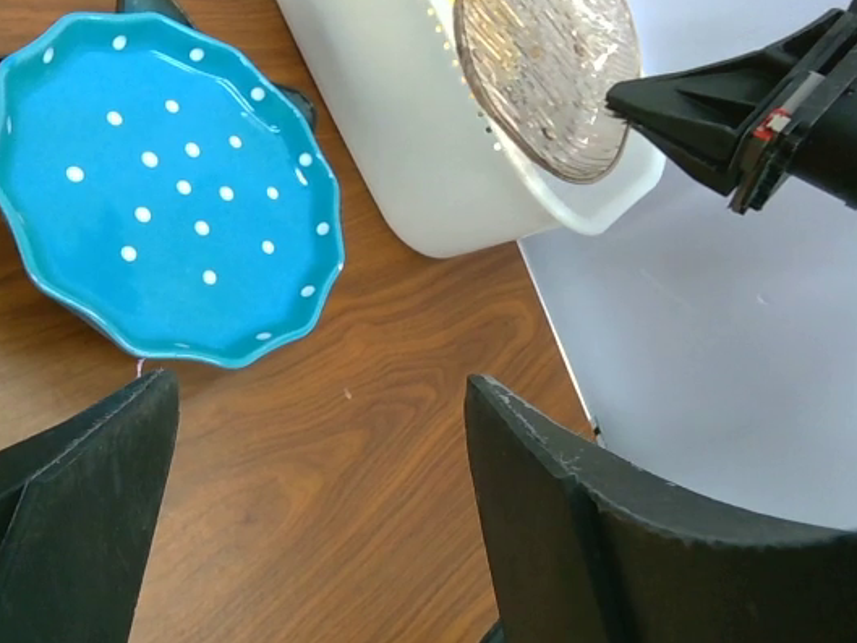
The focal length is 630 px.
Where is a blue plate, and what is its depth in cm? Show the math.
Position in the image: (161, 183)
Edges: (66, 15), (261, 357)
Size in the image = √((261 - 66)² + (357 - 15)²) = 394 px
Physical size ≈ 19.2 cm
Depth = focal length × physical size / size in the image = 630 × 19.2 / 394 = 30.7 cm
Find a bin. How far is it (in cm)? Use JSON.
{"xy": [360, 86], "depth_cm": 45.3}
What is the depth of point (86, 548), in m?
0.097
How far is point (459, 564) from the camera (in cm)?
46.2
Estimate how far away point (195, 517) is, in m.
0.343
